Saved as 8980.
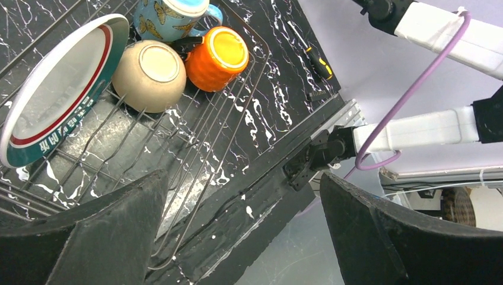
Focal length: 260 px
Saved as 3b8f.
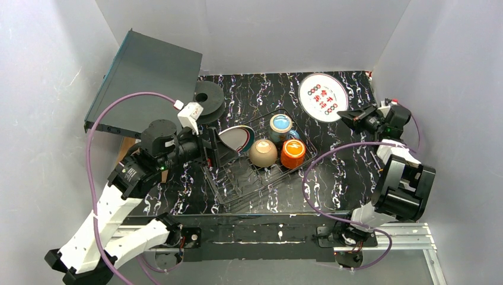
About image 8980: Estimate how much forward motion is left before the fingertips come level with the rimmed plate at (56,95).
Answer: ~6.0 inches
